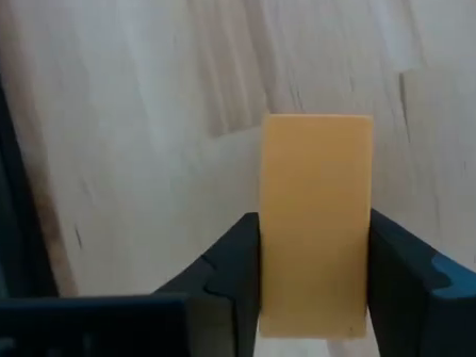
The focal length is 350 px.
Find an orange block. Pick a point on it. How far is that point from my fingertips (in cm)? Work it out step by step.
Where the fingertips would meet: at (304, 229), depth ≈ 11.0 cm
Orange block: at (317, 147), depth ≈ 9.4 cm
Forward = object depth - fingertip depth = 9.4 - 11.0 = -1.6 cm
Right of the fingertips ≈ 0.2 cm
Down from the fingertips ≈ -2.5 cm
Total distance = √(forward² + right² + down²) = √((-1.6)² + 0.2² + (-2.5)²) = 3.0 cm
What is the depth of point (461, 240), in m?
0.116
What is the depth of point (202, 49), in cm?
12.1
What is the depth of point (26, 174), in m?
0.129
